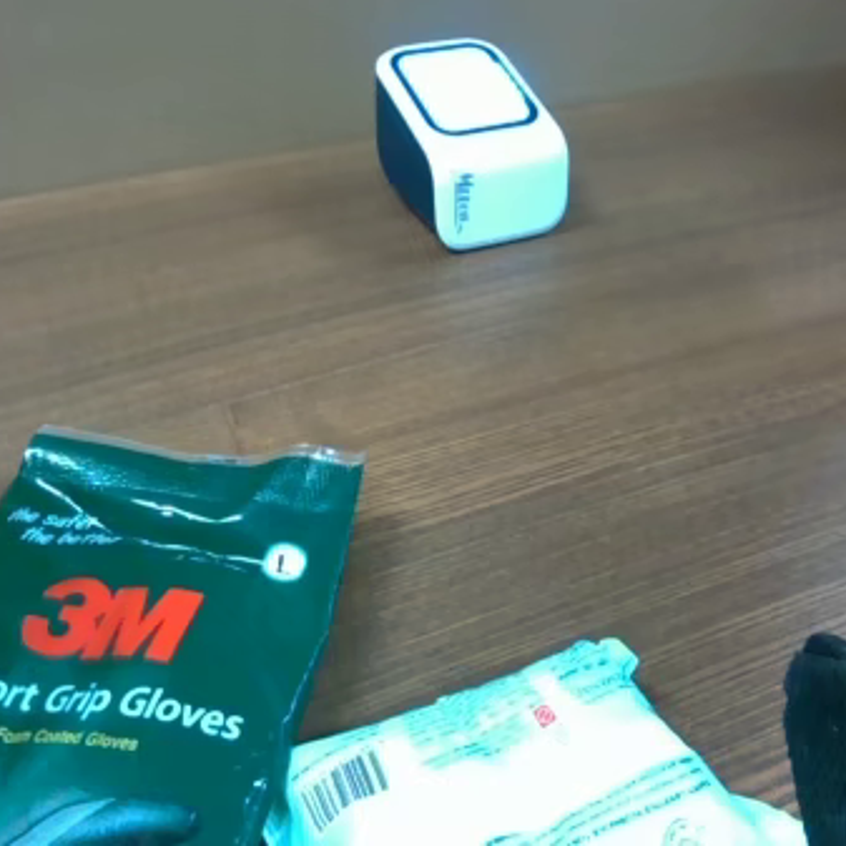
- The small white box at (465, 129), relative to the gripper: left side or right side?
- I'd say right.
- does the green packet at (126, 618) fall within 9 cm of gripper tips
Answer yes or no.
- No
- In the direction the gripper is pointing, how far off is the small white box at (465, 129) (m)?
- Estimated 0.42 m.
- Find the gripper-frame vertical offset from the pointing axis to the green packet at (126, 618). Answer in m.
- Go 0.11 m down.
